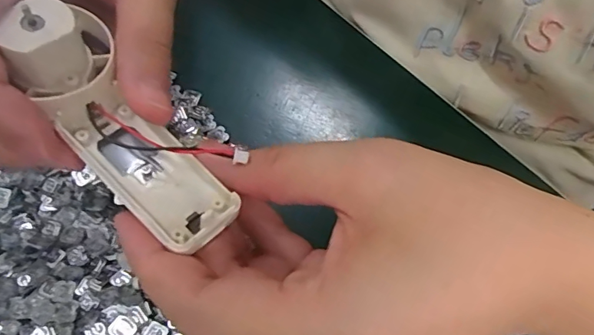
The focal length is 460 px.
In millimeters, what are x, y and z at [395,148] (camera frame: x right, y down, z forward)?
(27, -5, 126)

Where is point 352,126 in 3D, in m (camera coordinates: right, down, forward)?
(0.040, -0.029, 0.324)

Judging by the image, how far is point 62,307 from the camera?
22.1 cm

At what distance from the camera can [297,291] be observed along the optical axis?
0.111 metres

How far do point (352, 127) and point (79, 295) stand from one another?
0.645ft

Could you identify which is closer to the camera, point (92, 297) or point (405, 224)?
point (405, 224)

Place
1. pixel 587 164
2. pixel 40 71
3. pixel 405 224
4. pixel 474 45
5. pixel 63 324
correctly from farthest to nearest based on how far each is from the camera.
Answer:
pixel 587 164 > pixel 474 45 > pixel 63 324 > pixel 40 71 > pixel 405 224

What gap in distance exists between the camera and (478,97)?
278mm

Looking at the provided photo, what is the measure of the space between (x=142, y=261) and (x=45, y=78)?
6.2cm

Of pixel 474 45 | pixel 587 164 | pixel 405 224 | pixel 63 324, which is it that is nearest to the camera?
pixel 405 224

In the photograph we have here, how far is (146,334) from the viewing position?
21.5 centimetres

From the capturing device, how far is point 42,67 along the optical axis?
0.136 metres

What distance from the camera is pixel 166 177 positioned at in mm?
147

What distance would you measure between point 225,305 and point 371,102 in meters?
0.237

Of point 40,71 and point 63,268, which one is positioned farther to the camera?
point 63,268

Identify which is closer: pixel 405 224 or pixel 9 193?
pixel 405 224

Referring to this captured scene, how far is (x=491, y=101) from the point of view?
27.6 centimetres

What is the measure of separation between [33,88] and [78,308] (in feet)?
0.397

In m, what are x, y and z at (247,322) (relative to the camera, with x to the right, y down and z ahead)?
(-0.012, 0.038, 0.112)

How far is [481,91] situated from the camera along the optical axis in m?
0.275

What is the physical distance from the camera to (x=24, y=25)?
0.440ft

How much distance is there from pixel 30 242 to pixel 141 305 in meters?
0.064

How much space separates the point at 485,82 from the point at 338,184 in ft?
0.597
